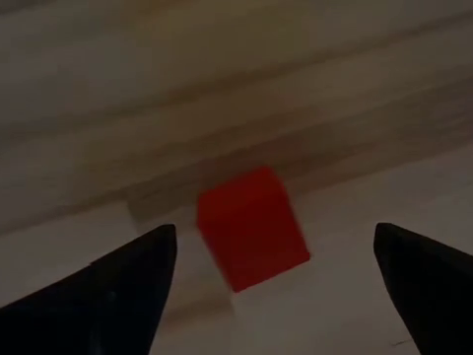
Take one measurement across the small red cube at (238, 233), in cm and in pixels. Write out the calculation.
Real size ≈ 2.9 cm
Edge pixels: (208, 247), (292, 209)
Size in pixels = sqrt((292 - 208)^2 + (247 - 209)^2) = 92 px
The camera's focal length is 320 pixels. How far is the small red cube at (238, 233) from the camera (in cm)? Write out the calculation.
Distance from the camera = focal length * real size / size in pixels = 320 * 2.9 / 92 = 10.1 cm
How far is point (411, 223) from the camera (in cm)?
14.1
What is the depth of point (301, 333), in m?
0.149
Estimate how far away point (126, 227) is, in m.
0.123
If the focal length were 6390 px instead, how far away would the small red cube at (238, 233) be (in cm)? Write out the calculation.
Distance from the camera = focal length * real size / size in pixels = 6390 * 2.9 / 92 = 201.4 cm
